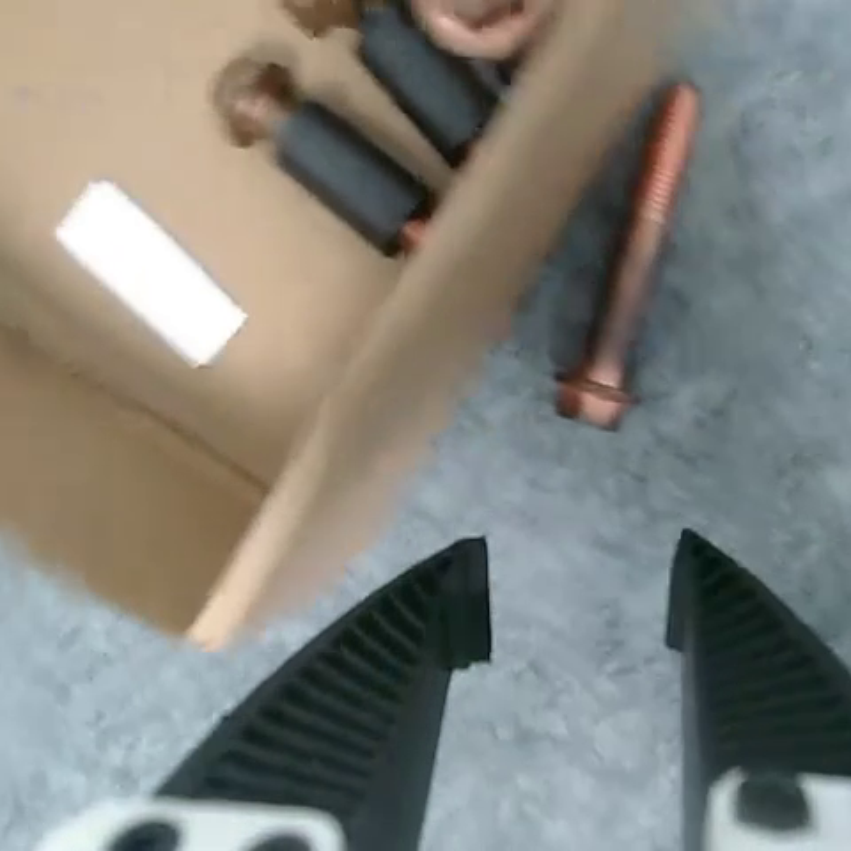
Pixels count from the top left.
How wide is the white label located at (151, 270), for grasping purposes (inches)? 0.8 inches wide.
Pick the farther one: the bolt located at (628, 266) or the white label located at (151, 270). The white label sits farther back.
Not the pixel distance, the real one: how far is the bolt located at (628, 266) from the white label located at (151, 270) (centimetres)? About 11.6 centimetres apart.
